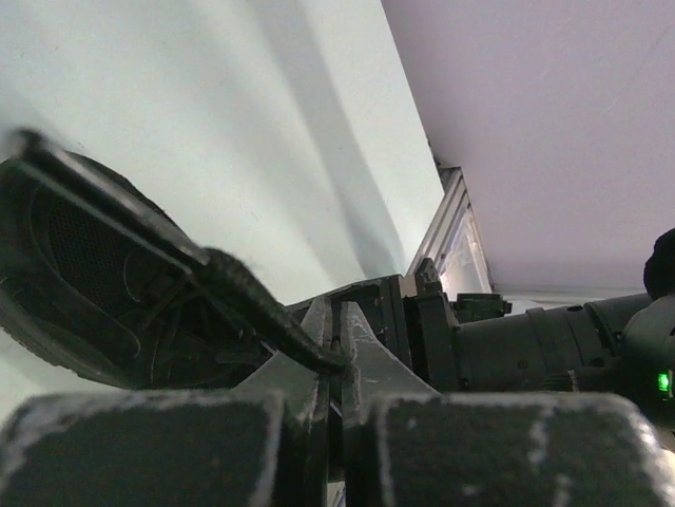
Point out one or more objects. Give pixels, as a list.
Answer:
- lace [253, 301]

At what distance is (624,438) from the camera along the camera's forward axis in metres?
0.032

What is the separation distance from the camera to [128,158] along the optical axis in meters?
0.301

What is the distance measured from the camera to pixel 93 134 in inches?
11.12

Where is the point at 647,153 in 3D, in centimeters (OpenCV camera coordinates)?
(44.9, -14.5, 64.5)

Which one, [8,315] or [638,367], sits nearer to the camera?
[638,367]

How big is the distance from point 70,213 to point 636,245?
82.9 cm

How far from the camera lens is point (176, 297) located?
238mm

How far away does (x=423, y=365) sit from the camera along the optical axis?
18.1 centimetres

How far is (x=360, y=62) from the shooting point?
0.538m

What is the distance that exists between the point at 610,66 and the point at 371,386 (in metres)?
0.678

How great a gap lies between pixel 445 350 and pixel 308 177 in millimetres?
309

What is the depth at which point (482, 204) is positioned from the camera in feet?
2.697

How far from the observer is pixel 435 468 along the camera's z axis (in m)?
0.031

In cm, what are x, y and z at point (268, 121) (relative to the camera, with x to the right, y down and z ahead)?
(-6.2, -11.8, 40.9)

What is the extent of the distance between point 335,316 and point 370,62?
0.496 m

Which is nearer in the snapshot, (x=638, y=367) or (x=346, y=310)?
(x=346, y=310)

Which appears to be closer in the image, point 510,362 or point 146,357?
point 510,362
